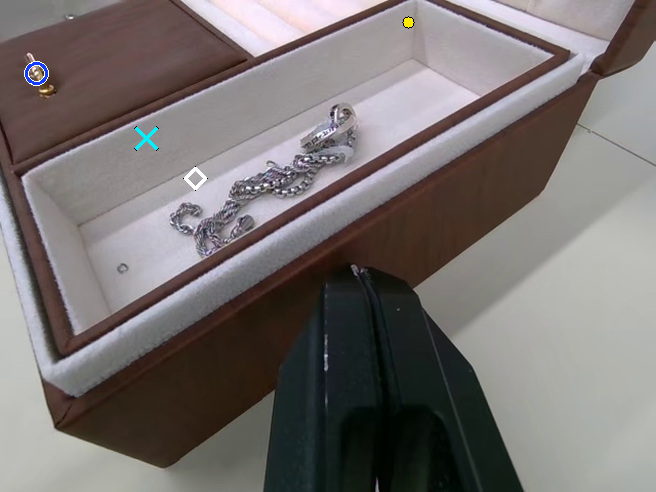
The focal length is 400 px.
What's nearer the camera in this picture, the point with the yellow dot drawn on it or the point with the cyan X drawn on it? point with the cyan X drawn on it
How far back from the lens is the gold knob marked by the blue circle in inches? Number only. 5.3
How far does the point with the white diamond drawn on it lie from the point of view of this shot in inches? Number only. 5.5
